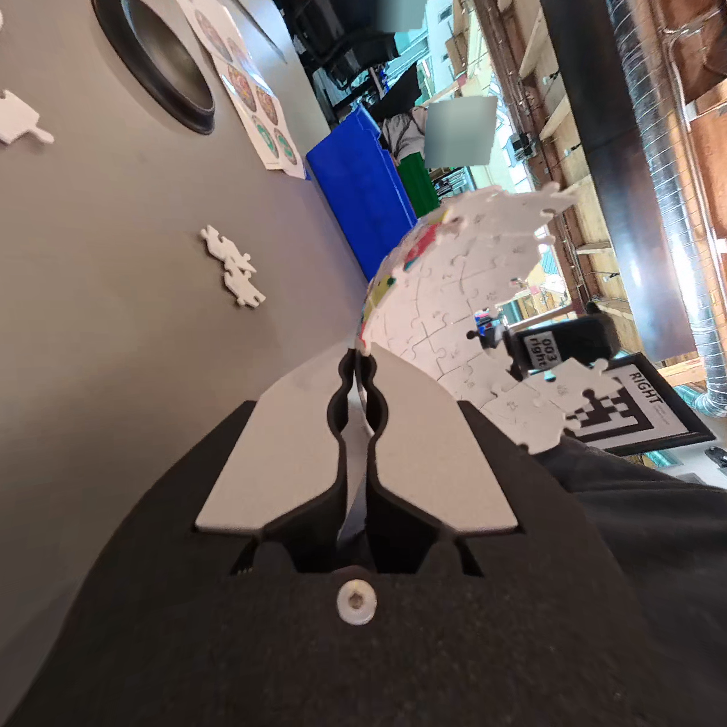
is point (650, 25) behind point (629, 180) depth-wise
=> no
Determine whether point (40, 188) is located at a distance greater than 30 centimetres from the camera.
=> no
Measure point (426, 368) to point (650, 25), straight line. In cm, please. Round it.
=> 427 centimetres
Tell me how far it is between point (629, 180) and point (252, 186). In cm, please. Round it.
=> 458 centimetres
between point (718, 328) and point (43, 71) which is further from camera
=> point (718, 328)
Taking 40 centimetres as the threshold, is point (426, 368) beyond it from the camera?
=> no
